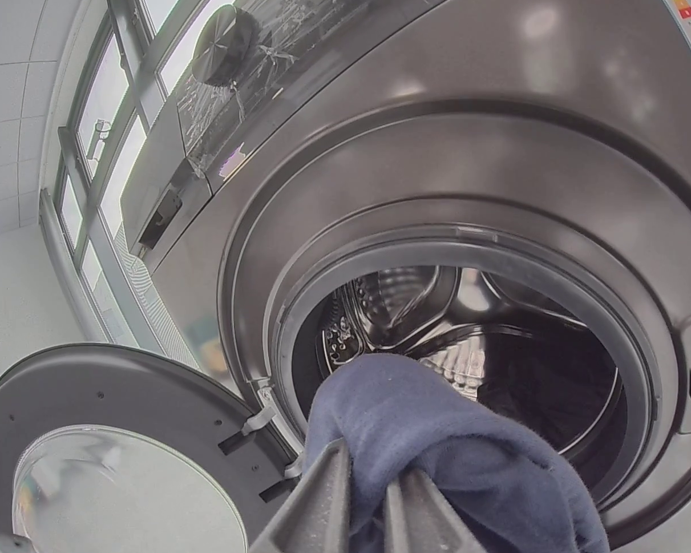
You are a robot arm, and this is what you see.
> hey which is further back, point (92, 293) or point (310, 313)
Point (92, 293)
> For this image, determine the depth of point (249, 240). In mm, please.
Roughly 235 mm
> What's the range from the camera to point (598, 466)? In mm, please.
Roughly 168 mm
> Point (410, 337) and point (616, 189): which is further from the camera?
Point (410, 337)
